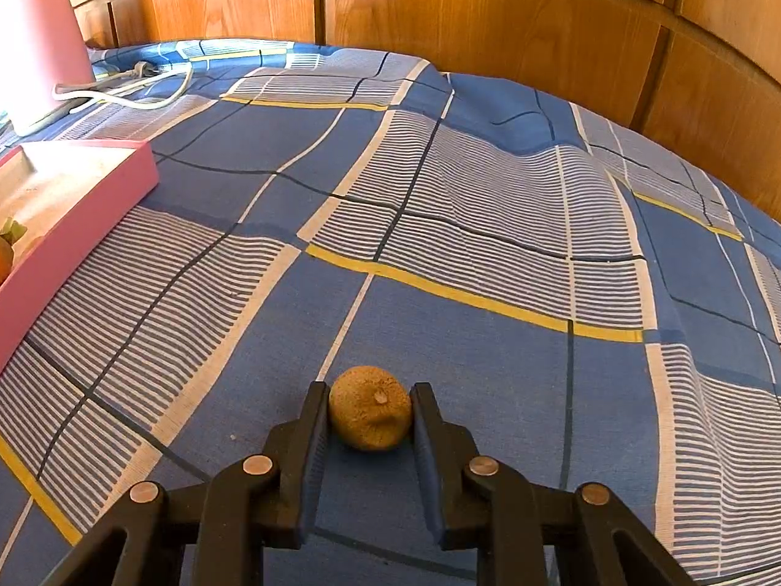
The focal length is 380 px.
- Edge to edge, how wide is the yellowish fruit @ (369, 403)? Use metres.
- 0.025 meters
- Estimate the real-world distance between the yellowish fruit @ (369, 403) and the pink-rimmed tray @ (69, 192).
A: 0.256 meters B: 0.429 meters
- A
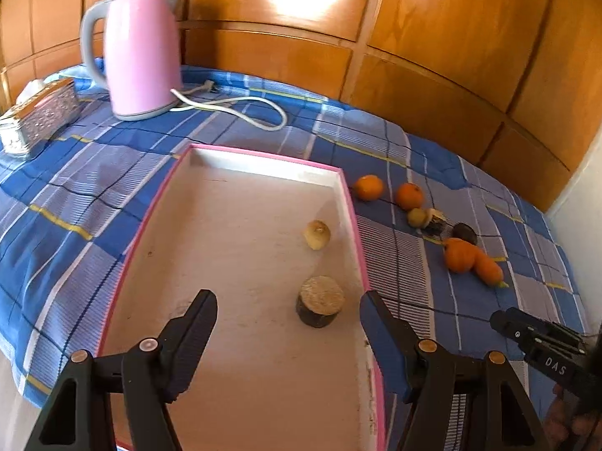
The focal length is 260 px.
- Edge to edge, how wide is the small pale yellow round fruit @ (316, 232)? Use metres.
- 0.024 meters
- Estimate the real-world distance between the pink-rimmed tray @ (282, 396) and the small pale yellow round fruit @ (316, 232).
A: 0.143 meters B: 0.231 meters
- A
